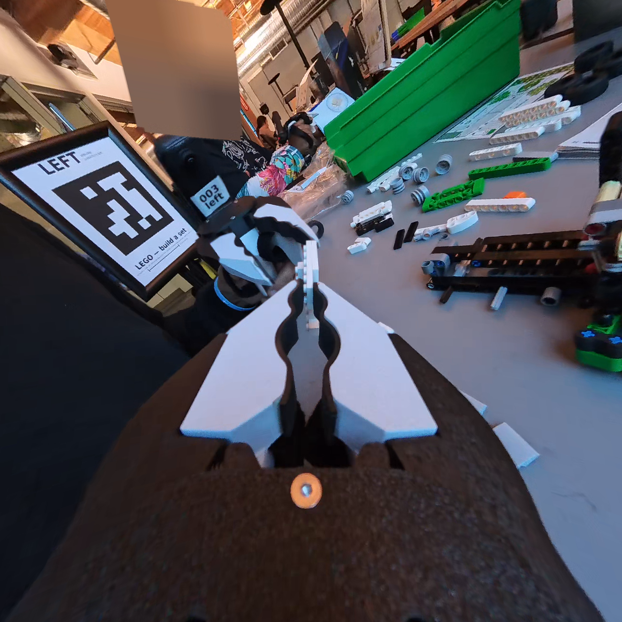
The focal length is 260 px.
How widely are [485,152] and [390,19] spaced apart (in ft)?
22.529

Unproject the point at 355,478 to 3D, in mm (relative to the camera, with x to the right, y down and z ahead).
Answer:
(9, 33, 51)

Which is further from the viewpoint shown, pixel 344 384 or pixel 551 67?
pixel 551 67

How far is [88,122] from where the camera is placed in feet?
10.024

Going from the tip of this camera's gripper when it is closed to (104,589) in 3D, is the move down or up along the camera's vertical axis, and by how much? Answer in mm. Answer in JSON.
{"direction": "down", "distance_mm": 57}

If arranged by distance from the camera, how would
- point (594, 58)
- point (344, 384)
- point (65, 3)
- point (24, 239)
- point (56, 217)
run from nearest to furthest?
point (344, 384)
point (24, 239)
point (594, 58)
point (56, 217)
point (65, 3)

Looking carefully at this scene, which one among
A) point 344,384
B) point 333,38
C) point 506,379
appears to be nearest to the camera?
point 344,384

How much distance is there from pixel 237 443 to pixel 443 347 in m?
0.151

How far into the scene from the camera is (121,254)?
1.750ft

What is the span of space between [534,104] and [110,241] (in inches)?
26.91

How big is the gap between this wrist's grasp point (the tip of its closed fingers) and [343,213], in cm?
33.4

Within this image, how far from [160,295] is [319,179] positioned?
3.745 m

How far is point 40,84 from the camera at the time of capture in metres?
2.456

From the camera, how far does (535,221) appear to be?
19.6 centimetres

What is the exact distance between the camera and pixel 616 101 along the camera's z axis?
0.761 feet

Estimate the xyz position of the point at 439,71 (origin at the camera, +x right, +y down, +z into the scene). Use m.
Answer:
(0.189, -0.352, 0.383)

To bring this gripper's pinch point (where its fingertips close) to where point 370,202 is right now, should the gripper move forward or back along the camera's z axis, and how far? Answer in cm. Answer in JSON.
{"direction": "forward", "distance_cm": 25.5}

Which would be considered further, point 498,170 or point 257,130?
point 257,130

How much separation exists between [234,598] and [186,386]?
0.161 ft

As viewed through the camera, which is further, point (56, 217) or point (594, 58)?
point (56, 217)

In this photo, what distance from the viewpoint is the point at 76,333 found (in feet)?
0.745

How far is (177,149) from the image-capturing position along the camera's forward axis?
9.28 inches

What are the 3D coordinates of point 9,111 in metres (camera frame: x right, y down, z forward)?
(-3.315, -2.189, 2.870)

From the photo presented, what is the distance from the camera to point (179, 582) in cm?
3.9

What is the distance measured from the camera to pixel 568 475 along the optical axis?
102 mm

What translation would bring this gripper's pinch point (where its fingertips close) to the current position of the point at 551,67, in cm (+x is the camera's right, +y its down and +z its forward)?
(32.8, -31.6, 20.3)

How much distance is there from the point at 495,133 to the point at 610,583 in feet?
1.333
